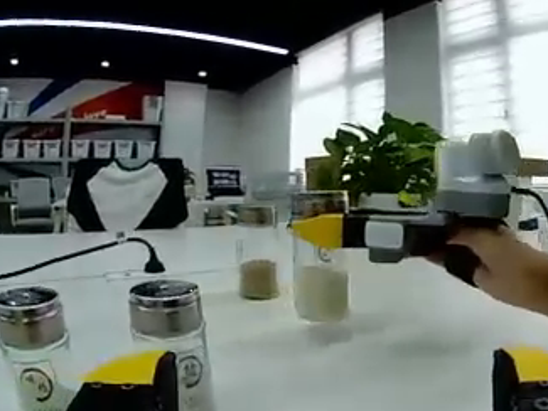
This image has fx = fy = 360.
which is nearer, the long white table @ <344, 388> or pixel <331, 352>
the long white table @ <344, 388>
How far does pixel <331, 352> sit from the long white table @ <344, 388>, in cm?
6.4 centimeters
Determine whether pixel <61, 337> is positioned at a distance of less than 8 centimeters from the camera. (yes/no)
no
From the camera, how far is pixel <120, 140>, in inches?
185.7 inches
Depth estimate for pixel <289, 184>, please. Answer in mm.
2780 millimeters
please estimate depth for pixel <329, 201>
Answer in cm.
32.2 centimeters
